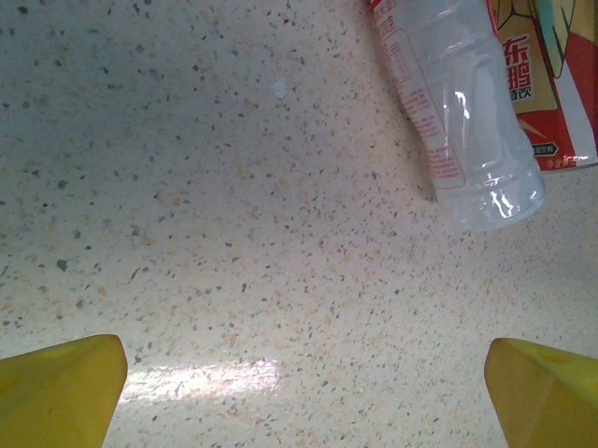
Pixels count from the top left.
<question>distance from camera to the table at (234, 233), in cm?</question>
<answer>16.3 centimeters</answer>
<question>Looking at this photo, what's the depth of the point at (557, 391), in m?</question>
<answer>0.068 meters</answer>
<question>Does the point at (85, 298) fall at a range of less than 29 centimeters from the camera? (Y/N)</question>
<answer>Y</answer>
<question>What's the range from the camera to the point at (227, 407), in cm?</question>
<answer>16.8 centimeters</answer>
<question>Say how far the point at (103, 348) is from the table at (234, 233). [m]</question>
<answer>0.084 meters</answer>
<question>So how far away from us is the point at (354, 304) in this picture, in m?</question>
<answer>0.206 meters</answer>
